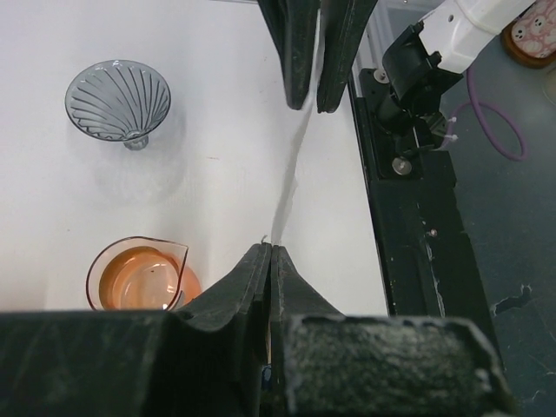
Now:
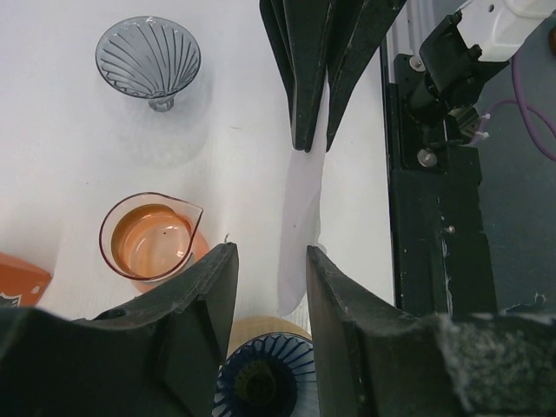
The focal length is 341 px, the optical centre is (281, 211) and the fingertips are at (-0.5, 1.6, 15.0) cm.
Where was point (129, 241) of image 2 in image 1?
[117, 285]
